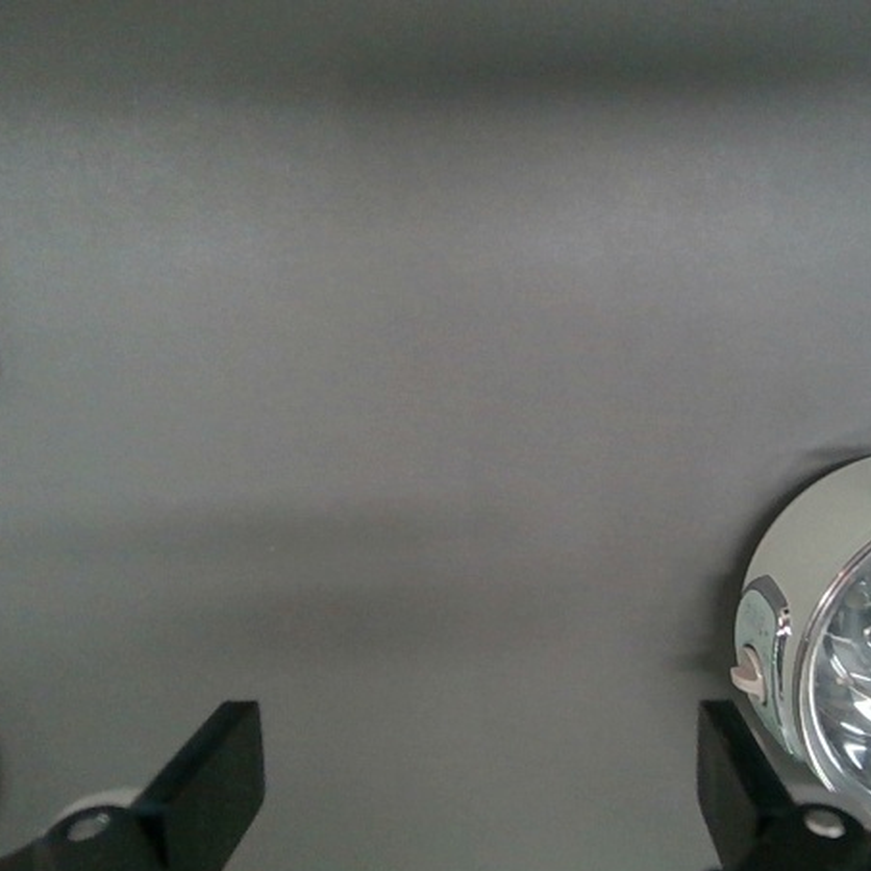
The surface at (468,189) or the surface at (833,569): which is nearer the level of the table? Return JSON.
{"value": "surface at (468,189)"}
